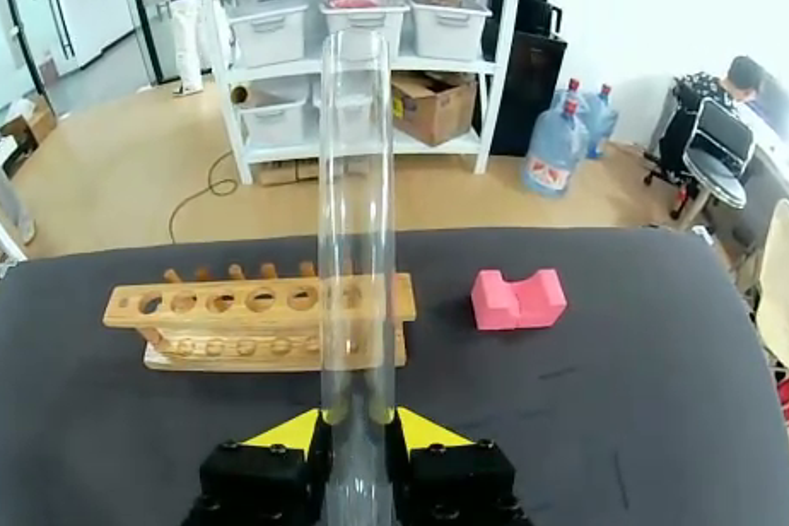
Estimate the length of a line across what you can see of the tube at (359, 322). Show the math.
True span ~ 2.0 cm
Edges: (321, 322), (393, 322)
Apparent span = 393 - 321 = 72 px
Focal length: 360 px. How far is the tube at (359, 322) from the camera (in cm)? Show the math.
Distance = focal length * true span / apparent span = 360 * 2.0 / 72 = 10.0 cm
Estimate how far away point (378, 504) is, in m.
0.092
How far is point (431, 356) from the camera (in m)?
0.307
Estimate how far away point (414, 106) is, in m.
1.430
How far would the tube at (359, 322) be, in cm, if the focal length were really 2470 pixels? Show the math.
Distance = focal length * true span / apparent span = 2470 * 2.0 / 72 = 68.6 cm
